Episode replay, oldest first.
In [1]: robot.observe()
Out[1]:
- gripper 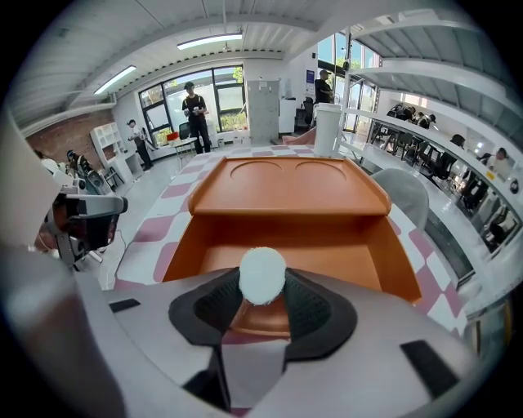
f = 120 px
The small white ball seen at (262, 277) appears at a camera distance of 0.087 m.
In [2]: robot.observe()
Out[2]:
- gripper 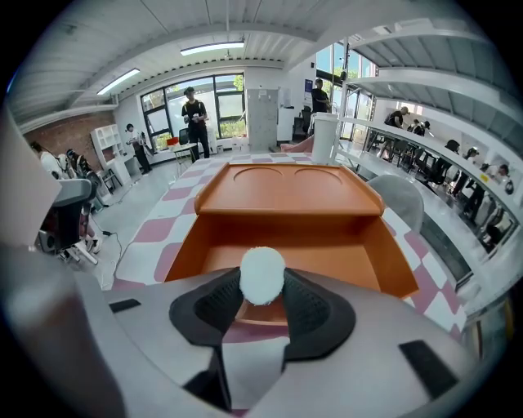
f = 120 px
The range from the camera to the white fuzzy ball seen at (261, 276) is 0.088 m.
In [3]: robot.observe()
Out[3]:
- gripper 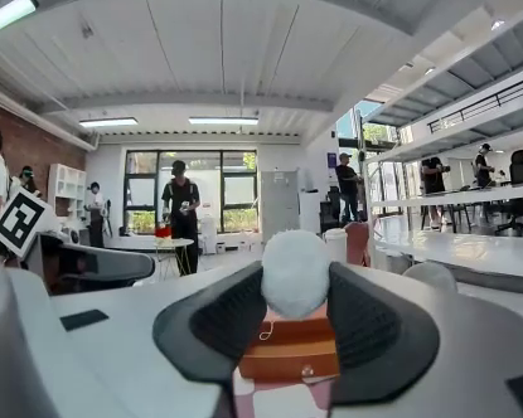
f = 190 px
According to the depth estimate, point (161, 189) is 4.828 m from the camera.
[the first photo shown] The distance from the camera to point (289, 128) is 3.467 m.
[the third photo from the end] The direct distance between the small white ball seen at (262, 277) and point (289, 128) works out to 4.327 m.
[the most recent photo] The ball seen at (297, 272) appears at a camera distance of 0.092 m.
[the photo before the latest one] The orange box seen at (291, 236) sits 0.180 m from the camera.
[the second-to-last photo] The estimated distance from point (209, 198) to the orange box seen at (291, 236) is 0.129 m.
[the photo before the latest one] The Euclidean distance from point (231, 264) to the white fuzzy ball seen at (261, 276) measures 0.080 m.
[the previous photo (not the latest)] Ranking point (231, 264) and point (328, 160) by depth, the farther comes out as point (328, 160).
